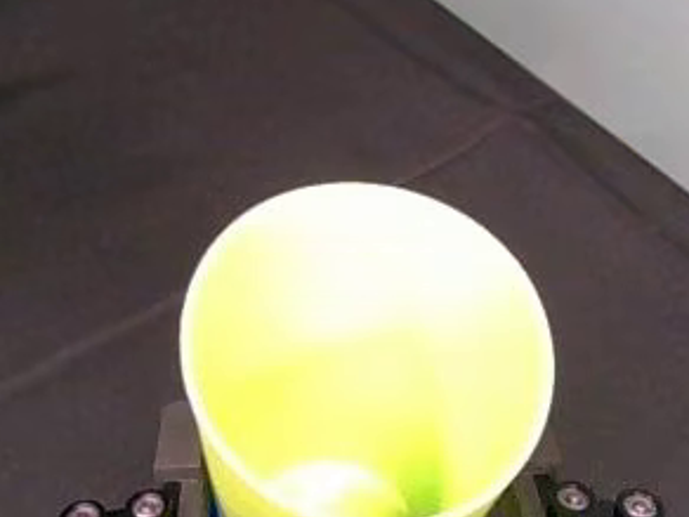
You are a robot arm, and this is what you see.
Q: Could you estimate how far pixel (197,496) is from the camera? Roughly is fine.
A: Approx. 16cm
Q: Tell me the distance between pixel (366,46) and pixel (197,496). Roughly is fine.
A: Approx. 36cm
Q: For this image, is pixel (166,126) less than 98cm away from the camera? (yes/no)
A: Yes
